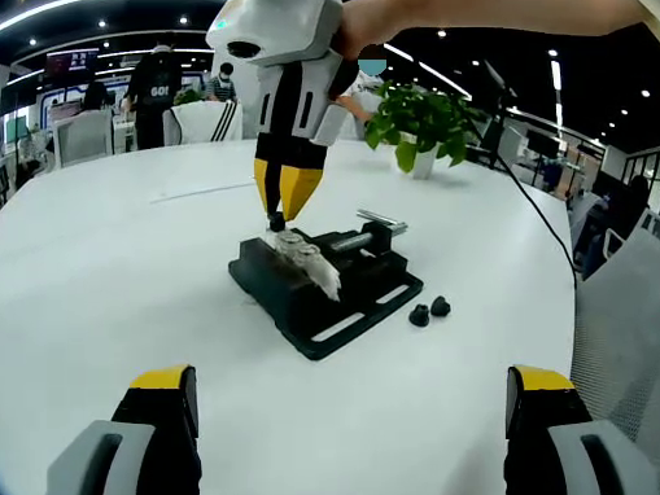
- What distance is the potted plant @ (420, 121) from the camera at?
- Roughly 70.6 centimeters
- Tell me if the dark vise @ (349, 307) is nearer to the camera than 13 centimeters. True or false?
- False
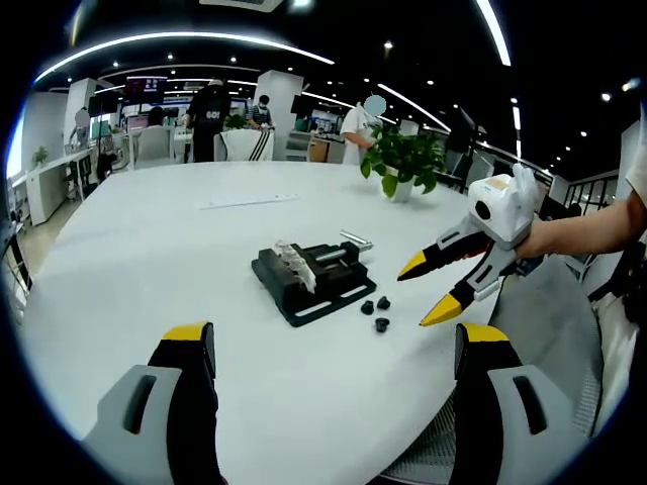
- What distance is the vise @ (311, 279) from the camera at?
- Roughly 25.6 centimeters
- Tell me if the surface at (267, 407) is nearer to the camera than 30 centimeters. True or false?
- True
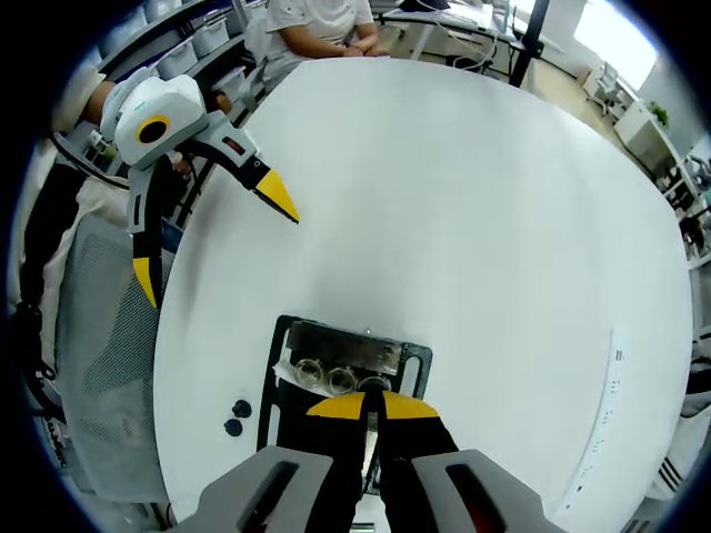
- What distance is the small dark rubber stopper @ (374, 388) from the camera at?
- Roughly 12.7 centimeters
- Tell me if the surface at (517, 416) is nearer to the camera than 27 centimeters. True or false?
- True
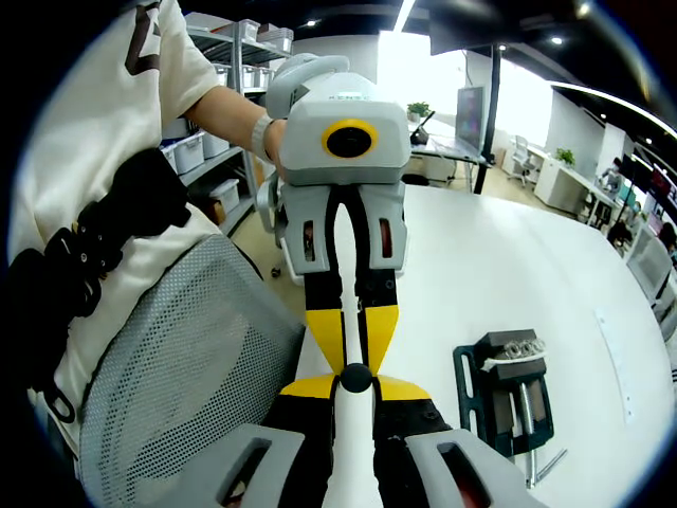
- What distance is the surface at (498, 189) from the camera at?
- Roughly 279.0 centimeters
- Tell me if the surface at (360, 84) is nearer to the camera than 4 centimeters. True or false?
- False
